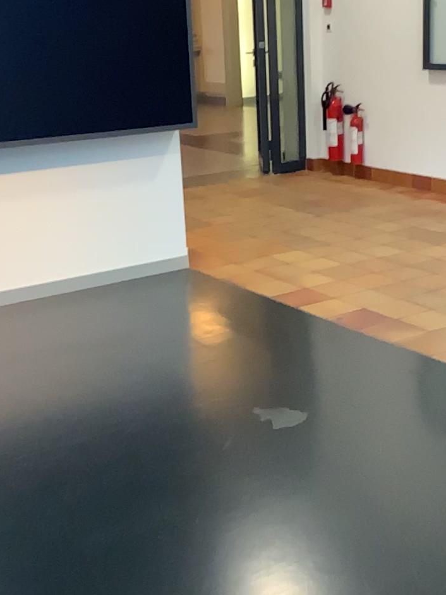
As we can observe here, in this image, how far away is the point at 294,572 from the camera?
2790mm

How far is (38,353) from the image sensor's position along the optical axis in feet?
15.0

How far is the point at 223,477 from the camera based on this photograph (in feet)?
11.0

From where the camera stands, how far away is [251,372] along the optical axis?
425 cm

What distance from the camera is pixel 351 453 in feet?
11.4

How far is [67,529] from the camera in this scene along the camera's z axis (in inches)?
121

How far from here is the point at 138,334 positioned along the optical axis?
473 centimetres
